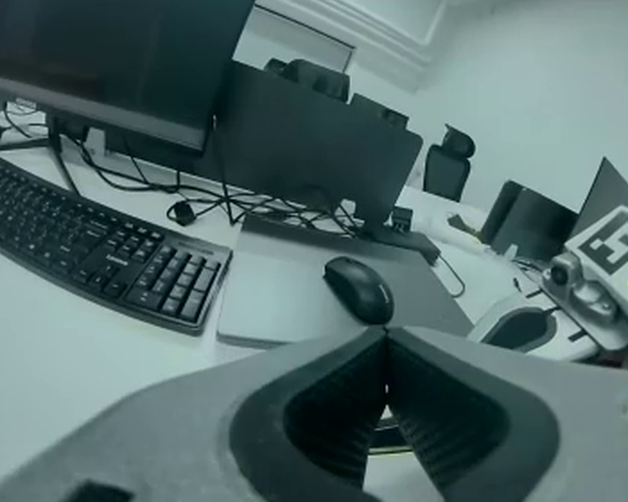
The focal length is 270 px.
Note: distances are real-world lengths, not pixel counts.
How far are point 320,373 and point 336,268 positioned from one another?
30.0 cm

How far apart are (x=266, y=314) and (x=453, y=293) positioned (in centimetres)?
38.1

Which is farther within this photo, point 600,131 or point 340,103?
point 600,131

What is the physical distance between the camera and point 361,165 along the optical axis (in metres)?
0.554

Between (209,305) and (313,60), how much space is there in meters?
3.719

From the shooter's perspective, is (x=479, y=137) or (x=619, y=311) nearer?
(x=619, y=311)

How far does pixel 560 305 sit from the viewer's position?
0.154 metres

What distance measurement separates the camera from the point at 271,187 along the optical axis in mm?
566

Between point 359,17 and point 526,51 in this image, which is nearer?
point 526,51

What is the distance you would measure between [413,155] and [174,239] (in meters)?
0.490

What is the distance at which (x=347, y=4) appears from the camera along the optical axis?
2.142m

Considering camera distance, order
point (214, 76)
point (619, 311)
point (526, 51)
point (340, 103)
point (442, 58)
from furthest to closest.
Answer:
point (442, 58), point (526, 51), point (340, 103), point (214, 76), point (619, 311)

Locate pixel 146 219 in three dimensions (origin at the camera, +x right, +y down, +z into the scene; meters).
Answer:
(-0.258, -0.039, 0.404)

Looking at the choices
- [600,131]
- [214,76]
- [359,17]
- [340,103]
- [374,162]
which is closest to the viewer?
[214,76]

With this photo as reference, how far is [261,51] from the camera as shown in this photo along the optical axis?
9.646 ft

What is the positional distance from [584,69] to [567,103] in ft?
1.001

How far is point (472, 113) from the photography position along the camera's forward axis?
2111 millimetres

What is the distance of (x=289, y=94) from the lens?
45.9 cm

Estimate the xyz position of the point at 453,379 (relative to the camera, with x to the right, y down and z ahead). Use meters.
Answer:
(0.036, 0.037, 0.066)

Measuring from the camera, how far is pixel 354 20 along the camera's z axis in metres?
2.395

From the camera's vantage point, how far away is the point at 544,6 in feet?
3.922

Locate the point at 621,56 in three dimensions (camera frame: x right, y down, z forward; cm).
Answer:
(195.0, -120.9, 71.9)

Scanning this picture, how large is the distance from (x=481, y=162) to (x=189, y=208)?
2.401 meters
